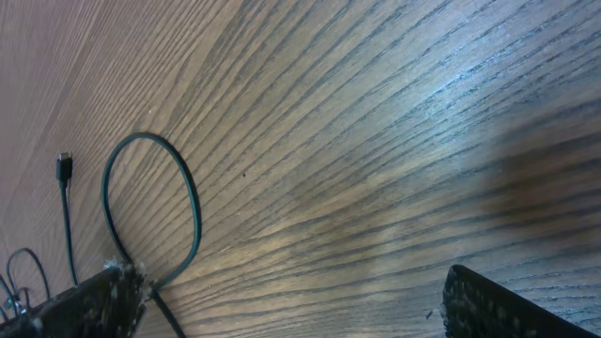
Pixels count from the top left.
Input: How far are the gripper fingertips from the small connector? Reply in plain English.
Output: About 32.0 centimetres.
